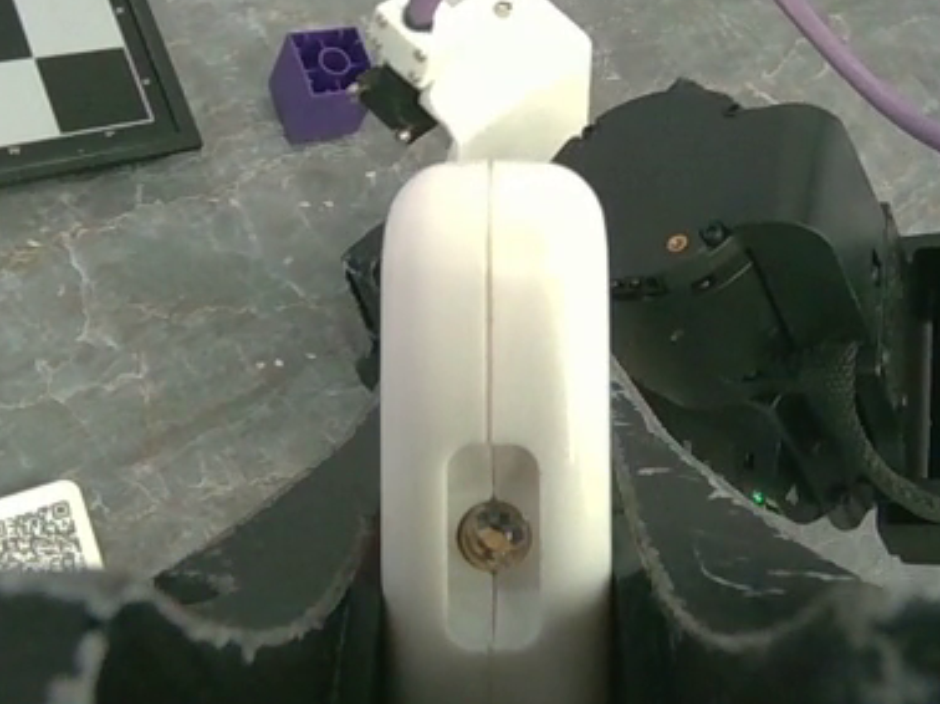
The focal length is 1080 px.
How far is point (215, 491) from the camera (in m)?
0.393
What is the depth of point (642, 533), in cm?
8.5
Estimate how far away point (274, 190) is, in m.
0.457
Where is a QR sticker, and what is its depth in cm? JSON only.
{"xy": [33, 536], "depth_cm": 34.2}
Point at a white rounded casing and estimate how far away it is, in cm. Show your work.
Pixel: (493, 252)
Opposite edges: (381, 498), (610, 498)
Apparent span = 610 - 381 = 229 px
Real span: about 1.8 cm
Distance = focal length * real span / apparent span = 1080 * 1.8 / 229 = 8.5 cm
